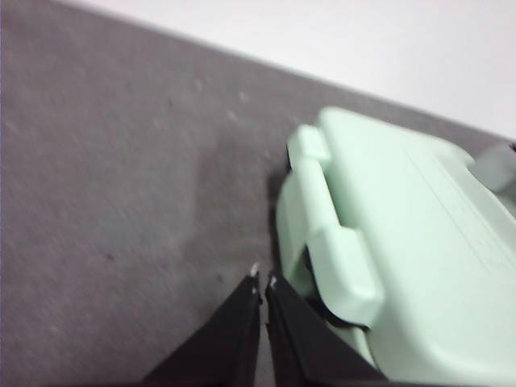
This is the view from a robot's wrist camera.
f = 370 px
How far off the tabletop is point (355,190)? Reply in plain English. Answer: Point (355,190) is 85 mm above the tabletop.
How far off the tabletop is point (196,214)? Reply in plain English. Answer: Relative to the tabletop, the height of point (196,214) is 0 mm.
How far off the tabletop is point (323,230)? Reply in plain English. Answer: Relative to the tabletop, the height of point (323,230) is 73 mm.
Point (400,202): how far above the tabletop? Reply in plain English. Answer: Point (400,202) is 89 mm above the tabletop.
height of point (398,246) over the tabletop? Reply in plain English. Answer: Point (398,246) is 87 mm above the tabletop.
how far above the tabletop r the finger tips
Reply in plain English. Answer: The tool tip's height over the tabletop is 108 mm.
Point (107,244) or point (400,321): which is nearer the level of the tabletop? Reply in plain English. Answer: Of point (107,244) and point (400,321), point (107,244) is lower.
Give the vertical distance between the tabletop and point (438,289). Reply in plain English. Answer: Point (438,289) is 88 mm above the tabletop.
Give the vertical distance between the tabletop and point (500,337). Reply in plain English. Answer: Point (500,337) is 89 mm above the tabletop.
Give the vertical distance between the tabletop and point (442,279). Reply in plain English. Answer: Point (442,279) is 88 mm above the tabletop.
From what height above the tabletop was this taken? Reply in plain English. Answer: The lens's height over the tabletop is 201 mm.
